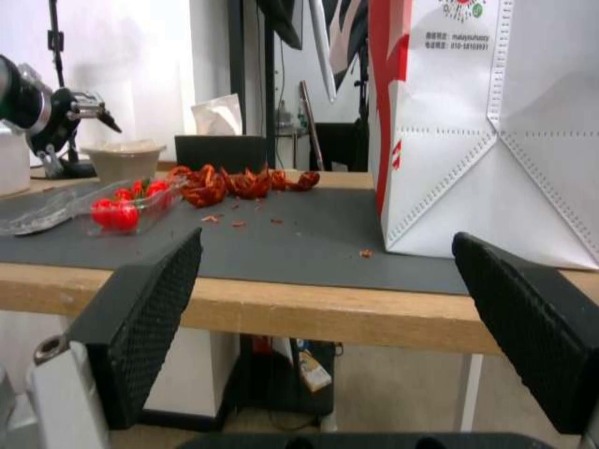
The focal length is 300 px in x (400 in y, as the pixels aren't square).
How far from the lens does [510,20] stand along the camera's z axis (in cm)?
27.5

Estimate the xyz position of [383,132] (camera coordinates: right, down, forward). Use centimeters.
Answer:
(9.6, -8.2, 35.5)

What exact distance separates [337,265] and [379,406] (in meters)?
1.131

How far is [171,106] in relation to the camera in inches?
34.47

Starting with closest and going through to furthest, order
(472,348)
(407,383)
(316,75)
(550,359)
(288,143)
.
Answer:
(550,359) < (472,348) < (407,383) < (288,143) < (316,75)

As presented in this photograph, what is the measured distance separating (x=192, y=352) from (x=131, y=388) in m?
1.156

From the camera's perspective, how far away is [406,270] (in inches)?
11.53

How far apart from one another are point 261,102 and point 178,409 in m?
0.999

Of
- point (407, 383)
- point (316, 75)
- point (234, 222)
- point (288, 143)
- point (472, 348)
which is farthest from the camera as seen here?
point (316, 75)

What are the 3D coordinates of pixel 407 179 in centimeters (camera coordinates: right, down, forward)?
(10.8, -3.5, 30.9)

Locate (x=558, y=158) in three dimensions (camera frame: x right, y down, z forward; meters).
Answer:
(0.239, -0.048, 0.282)

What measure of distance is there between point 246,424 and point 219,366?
197 millimetres

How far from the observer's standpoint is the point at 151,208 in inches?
16.21

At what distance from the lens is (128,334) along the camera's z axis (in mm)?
71

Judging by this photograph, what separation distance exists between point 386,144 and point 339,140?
2525 mm

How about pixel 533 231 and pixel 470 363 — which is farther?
pixel 470 363

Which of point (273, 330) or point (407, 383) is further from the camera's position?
point (407, 383)

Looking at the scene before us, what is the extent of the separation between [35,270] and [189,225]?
0.550 ft

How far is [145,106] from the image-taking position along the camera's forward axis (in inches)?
34.97

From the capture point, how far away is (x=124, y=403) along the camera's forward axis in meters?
0.070

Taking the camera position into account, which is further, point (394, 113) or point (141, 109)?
point (141, 109)

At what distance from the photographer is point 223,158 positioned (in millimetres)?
820

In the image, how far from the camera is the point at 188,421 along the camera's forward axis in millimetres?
1180
